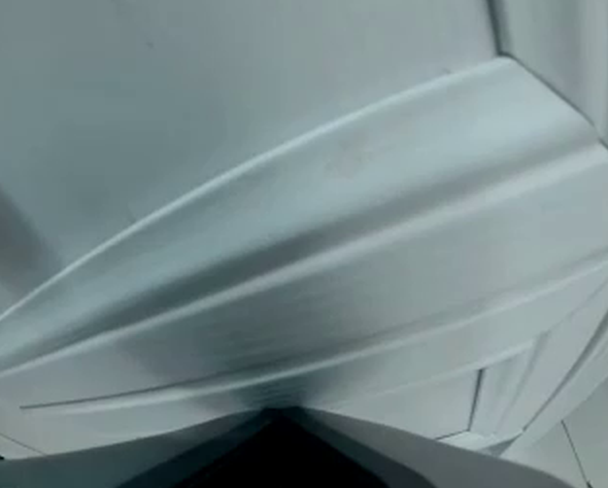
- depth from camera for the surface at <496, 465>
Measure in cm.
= 5.4
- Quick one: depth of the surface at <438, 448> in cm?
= 6.5
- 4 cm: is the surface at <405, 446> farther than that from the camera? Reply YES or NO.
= YES
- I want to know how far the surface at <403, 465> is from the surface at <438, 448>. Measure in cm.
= 1.3
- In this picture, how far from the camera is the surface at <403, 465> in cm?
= 6.0
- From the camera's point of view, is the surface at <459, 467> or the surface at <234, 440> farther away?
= surface at <234, 440>
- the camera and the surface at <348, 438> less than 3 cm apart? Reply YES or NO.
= NO
